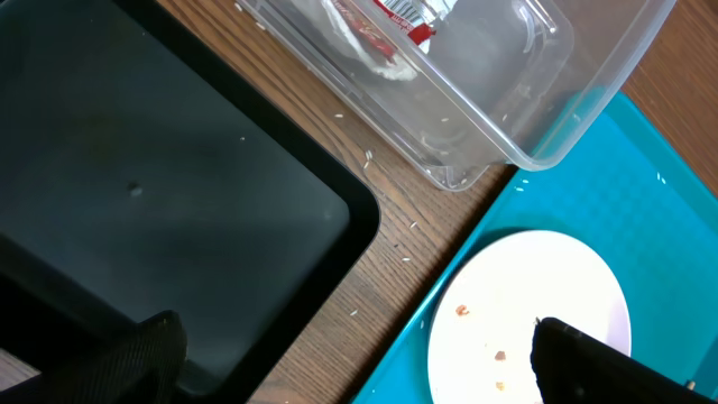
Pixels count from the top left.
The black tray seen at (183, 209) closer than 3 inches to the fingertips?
No.
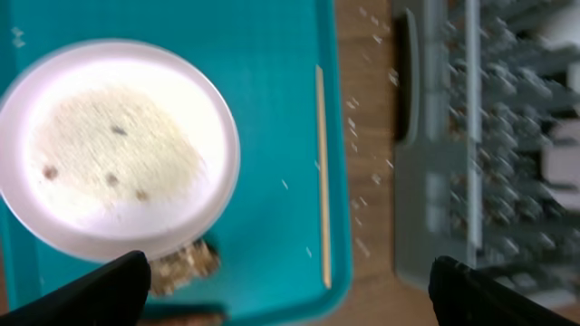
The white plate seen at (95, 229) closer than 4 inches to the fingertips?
No.
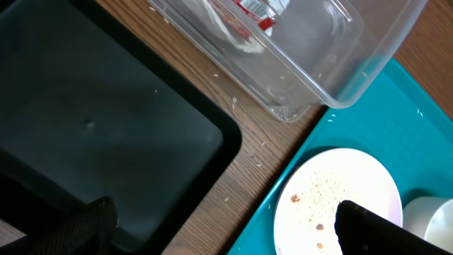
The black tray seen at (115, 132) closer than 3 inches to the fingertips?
No.
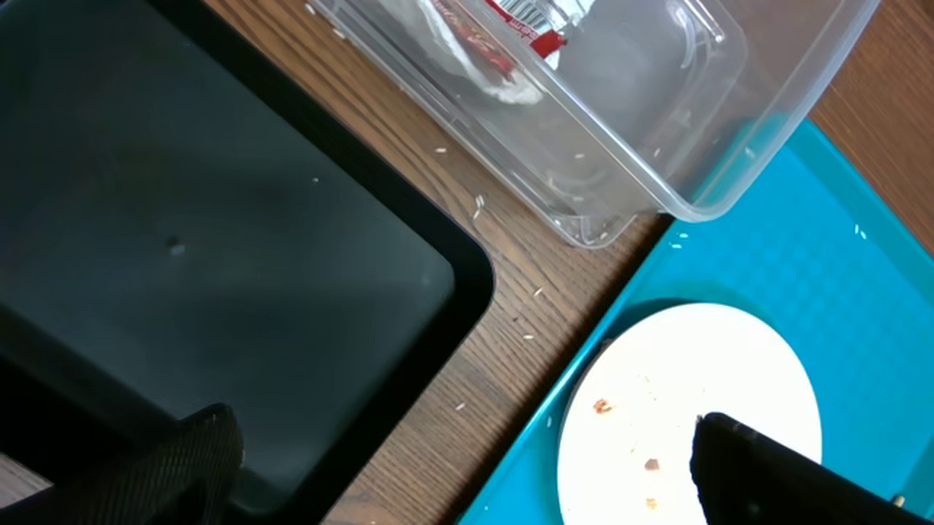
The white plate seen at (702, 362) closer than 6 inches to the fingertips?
No.
